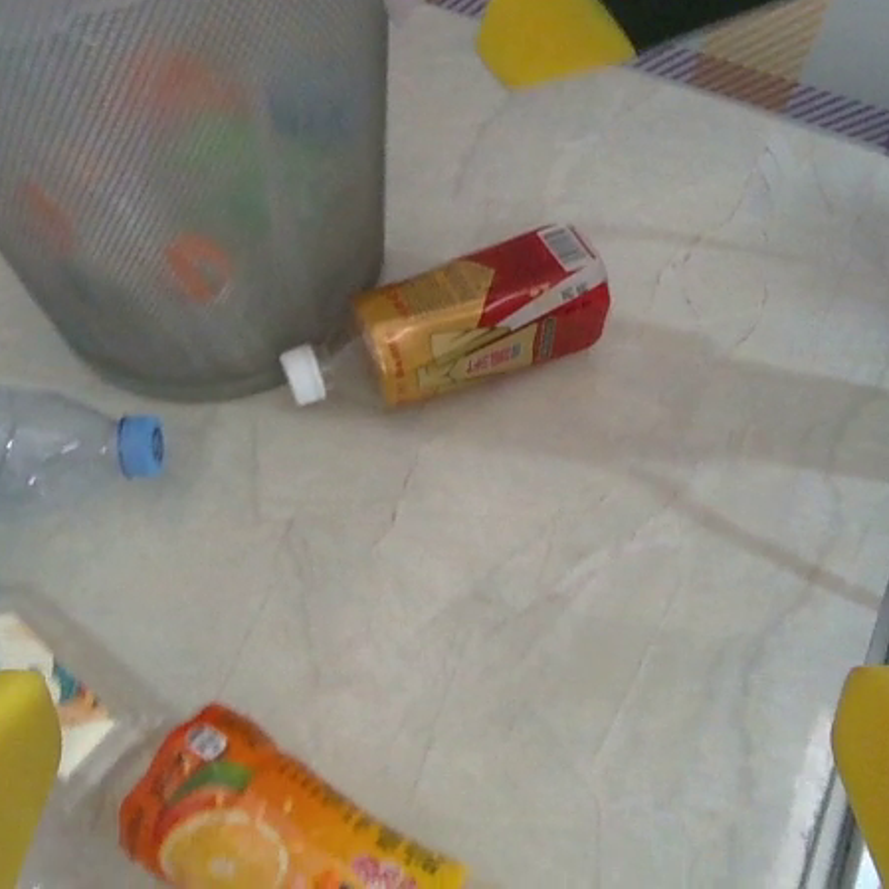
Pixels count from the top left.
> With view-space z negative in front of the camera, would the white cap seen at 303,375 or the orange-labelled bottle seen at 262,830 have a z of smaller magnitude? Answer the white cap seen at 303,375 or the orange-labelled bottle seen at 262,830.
the orange-labelled bottle
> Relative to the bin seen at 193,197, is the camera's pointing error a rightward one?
yes
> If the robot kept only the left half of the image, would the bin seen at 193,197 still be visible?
yes
